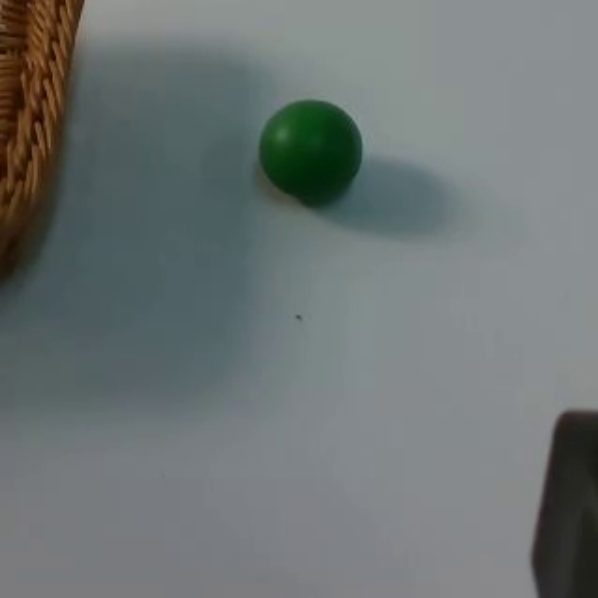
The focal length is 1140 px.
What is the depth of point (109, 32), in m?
0.585
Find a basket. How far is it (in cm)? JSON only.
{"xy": [47, 74], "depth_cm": 49.6}
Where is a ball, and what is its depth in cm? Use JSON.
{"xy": [308, 150], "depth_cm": 47.8}
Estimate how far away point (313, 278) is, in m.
0.477
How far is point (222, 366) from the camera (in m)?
0.451
